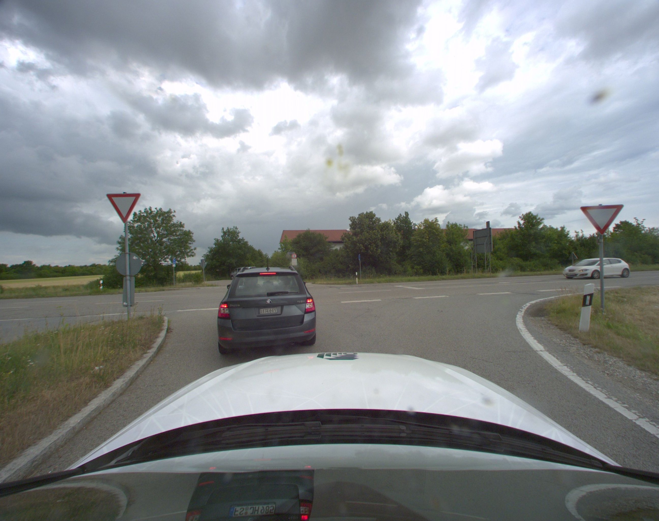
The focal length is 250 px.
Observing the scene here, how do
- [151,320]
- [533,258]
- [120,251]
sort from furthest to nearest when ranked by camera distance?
1. [533,258]
2. [120,251]
3. [151,320]

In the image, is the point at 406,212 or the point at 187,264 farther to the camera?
the point at 406,212

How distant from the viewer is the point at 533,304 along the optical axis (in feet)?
26.0

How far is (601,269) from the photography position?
17.3 metres

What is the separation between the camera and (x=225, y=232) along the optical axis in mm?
42788

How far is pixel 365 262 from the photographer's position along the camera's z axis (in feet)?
103

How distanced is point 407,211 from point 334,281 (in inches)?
868

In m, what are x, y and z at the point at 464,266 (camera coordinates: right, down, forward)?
(16.21, 0.96, 30.68)

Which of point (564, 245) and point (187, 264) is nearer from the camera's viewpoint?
point (187, 264)

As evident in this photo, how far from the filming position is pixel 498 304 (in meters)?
8.03

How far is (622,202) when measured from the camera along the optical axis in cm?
607

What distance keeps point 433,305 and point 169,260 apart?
27891 mm

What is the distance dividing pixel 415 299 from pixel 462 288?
546 centimetres

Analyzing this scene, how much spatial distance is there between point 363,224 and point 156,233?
2388 centimetres

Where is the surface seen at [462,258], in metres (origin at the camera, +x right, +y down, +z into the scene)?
(15.91, -0.12, 30.64)

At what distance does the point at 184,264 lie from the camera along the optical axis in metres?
27.6

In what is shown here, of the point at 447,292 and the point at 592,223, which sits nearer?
the point at 592,223

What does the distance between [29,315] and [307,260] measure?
24924 mm

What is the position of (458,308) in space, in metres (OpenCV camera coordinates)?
(3.81, 1.50, 7.57)

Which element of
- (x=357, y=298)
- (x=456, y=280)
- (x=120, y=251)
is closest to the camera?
(x=357, y=298)

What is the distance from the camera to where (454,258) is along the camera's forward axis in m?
31.0

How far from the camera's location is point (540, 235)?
111ft

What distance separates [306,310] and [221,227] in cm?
4377
